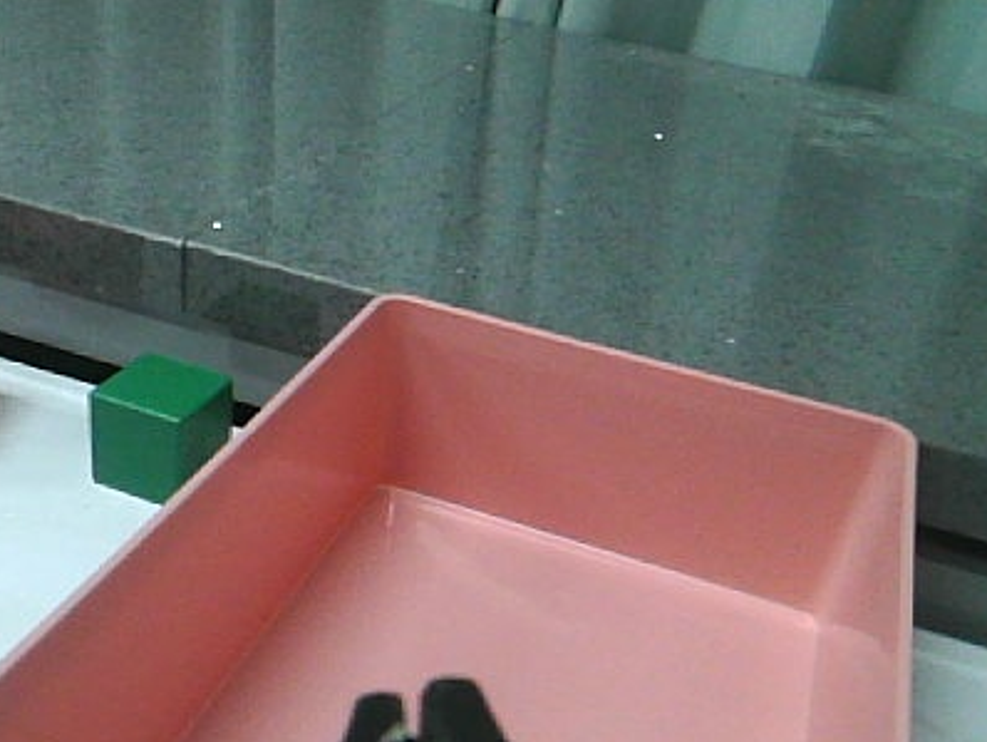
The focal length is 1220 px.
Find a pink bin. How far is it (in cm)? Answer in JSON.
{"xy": [660, 554], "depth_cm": 56.4}
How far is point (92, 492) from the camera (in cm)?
57.5
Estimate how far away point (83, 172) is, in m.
0.657
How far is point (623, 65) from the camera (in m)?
1.033
